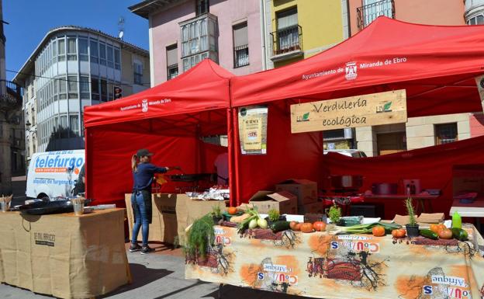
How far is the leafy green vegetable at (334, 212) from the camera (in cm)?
374.0
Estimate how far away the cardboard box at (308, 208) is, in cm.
551.6
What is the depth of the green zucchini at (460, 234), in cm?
296.9
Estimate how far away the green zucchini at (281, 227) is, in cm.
364.8
